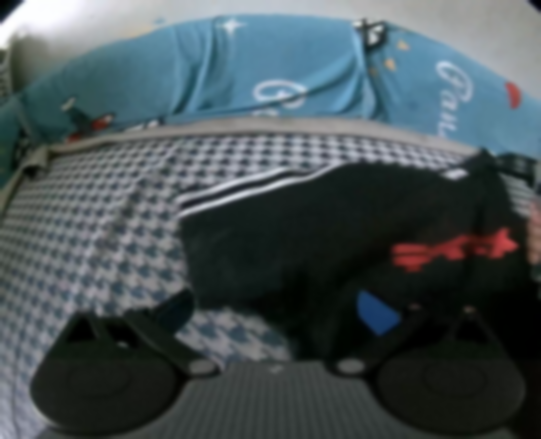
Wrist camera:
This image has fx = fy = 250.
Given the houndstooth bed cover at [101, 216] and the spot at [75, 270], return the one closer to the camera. spot at [75, 270]
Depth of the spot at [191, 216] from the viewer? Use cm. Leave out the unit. 24.1
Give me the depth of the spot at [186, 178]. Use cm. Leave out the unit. 28.3
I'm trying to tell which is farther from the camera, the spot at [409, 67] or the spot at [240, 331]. spot at [409, 67]
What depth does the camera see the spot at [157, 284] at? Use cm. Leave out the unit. 20.6
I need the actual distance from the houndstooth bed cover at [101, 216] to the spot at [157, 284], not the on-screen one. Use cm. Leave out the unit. 13.0
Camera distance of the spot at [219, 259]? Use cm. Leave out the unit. 20.9
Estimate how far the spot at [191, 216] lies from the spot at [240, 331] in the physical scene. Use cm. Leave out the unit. 12.2
